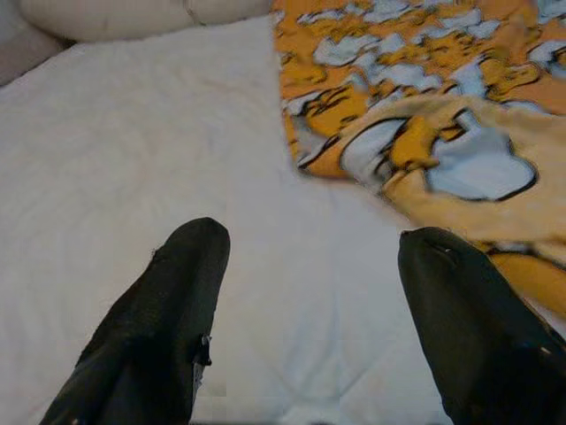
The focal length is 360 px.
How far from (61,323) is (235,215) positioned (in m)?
0.20

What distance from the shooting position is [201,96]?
2.298 feet

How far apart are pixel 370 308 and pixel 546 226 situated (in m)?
0.17

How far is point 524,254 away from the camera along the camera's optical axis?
0.955 ft

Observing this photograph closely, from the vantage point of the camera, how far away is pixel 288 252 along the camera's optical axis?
369 mm

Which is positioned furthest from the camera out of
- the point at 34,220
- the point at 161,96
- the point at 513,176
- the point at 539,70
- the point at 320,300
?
the point at 161,96

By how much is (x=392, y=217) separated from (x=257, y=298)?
162mm

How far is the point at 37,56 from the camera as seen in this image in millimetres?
1050

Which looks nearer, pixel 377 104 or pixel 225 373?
pixel 225 373

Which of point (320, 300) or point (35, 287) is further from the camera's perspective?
point (35, 287)

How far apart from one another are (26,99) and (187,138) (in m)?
0.53

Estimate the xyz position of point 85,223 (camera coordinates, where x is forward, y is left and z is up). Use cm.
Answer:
(45.0, 25.0, -1.1)

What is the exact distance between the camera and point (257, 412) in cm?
28.6

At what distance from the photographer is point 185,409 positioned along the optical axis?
0.232ft

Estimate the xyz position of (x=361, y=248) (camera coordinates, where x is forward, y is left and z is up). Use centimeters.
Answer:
(35.8, -7.3, -3.3)

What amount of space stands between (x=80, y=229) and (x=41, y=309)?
0.11 metres

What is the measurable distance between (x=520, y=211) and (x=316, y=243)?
191mm

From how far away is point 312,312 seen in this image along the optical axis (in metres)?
0.32

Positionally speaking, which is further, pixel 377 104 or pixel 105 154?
pixel 105 154

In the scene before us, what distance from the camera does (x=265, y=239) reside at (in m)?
0.39

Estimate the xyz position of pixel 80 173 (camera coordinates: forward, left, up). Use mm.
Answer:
(544, 311, 63)

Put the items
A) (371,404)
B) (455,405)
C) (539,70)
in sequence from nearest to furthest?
1. (455,405)
2. (371,404)
3. (539,70)

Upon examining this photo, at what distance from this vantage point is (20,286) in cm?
38.5
